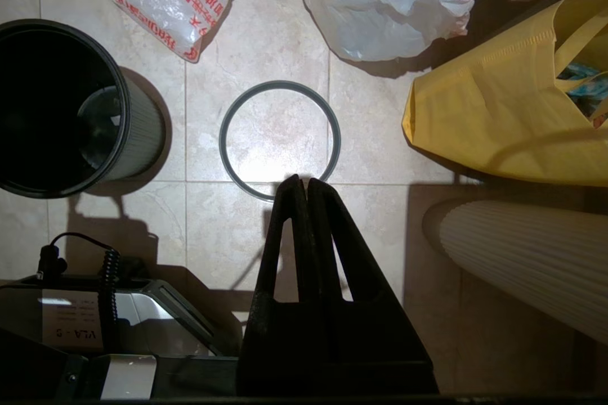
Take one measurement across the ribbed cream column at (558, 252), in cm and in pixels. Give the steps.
Actual size ≈ 13.4 cm
Edges: (531, 304), (580, 213)
Size in the image = √((580 − 531)² + (304 − 213)²) = 103 px
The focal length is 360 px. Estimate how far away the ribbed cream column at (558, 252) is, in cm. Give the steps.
Distance = focal length × actual size ÷ size in the image = 360 × 13.4 ÷ 103 = 46.8 cm
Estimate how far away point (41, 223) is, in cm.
79.5
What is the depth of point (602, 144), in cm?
42.1
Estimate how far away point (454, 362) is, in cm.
81.7
